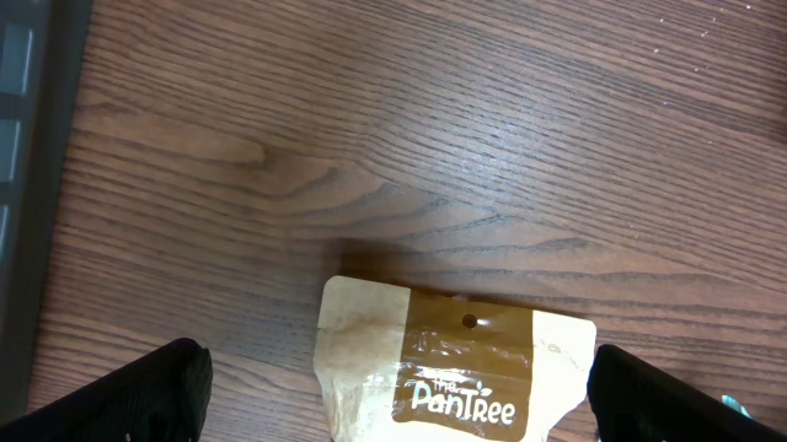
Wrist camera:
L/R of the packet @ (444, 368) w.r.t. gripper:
right
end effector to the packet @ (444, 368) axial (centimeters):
7.3
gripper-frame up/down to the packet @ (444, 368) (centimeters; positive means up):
-7.8
